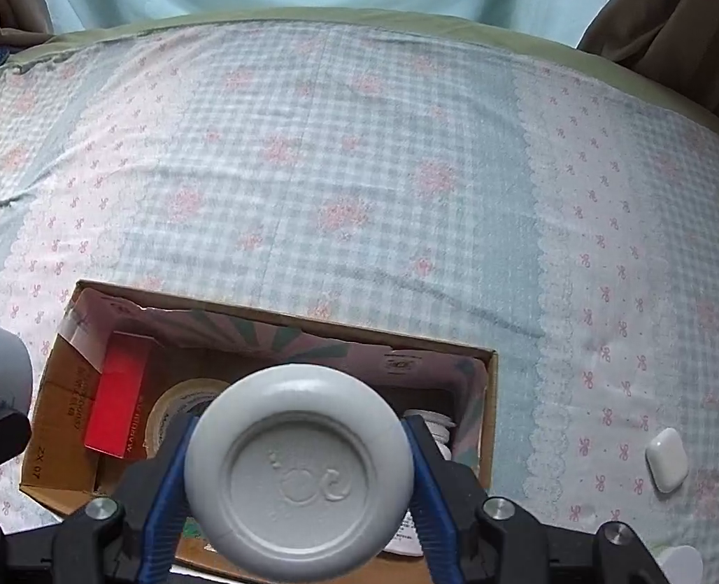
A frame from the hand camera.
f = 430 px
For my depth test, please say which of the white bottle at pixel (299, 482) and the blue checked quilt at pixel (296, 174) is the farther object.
blue checked quilt
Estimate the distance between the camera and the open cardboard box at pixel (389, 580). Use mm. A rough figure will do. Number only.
229
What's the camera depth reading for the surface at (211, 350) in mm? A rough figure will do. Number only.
355
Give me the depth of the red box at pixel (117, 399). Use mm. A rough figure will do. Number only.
297
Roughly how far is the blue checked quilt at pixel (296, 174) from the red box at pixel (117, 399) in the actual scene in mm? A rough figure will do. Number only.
283
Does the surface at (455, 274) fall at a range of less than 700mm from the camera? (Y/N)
Y
